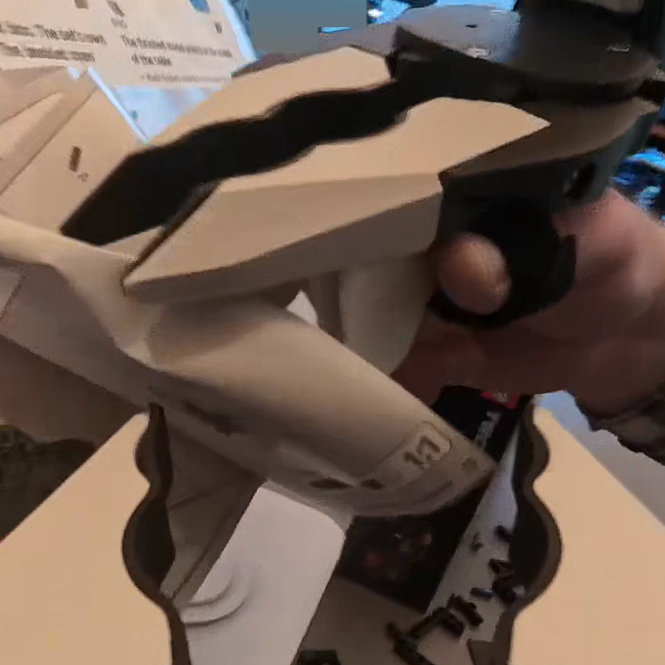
Any idea how far pixel 121,389 is from pixel 370,442 in cm? Reply in plain English.
Approximately 5.9 cm.
Which is more close to camera, pixel 41,108 or pixel 437,360? Reply in plain English.
Pixel 41,108 is closer to the camera.
For this image, is the camera closer to pixel 553,350 or not, when compared with pixel 383,588? True or false?
true
distance from camera to pixel 370,442 in cm? Reply in plain English.
Roughly 13.7 cm from the viewpoint.
As seen in the photo, which lies farther from the camera: pixel 121,389 or pixel 55,111? Reply in plain English.
Pixel 55,111, I'd say.
Taking depth into account, what's the distance between pixel 55,111 and pixel 41,108 in cm? Reply in plain English.
The distance is about 0.4 cm.
Compute the norm of the vector from pixel 383,588 to pixel 553,350. Report lengths in cm. Reply in plain English.
Roughly 25.3 cm in a straight line.
